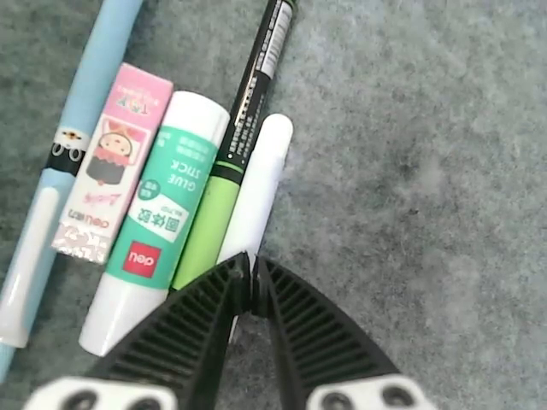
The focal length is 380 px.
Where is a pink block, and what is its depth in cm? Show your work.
Location: (108, 162)
Endpoints: (76, 256), (148, 74)
Size in pixels = sqrt((148 - 76)^2 + (256 - 74)^2) = 196 px
True size ≈ 6.0 cm
Distance = focal length * true size / size in pixels = 380 * 6.0 / 196 = 11.6 cm
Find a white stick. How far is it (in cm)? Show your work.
Location: (255, 188)
Endpoints: (241, 186), (275, 196)
Size in pixels = sqrt((275 - 241)^2 + (196 - 186)^2) = 35 px
True size ≈ 1.3 cm
Distance = focal length * true size / size in pixels = 380 * 1.3 / 35 = 14.1 cm
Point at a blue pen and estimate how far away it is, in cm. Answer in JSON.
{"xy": [85, 102], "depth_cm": 12.2}
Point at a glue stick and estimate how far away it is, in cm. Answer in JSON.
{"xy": [157, 214], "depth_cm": 11.6}
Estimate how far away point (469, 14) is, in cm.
17.3
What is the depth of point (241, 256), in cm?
12.6
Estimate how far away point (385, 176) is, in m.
0.156
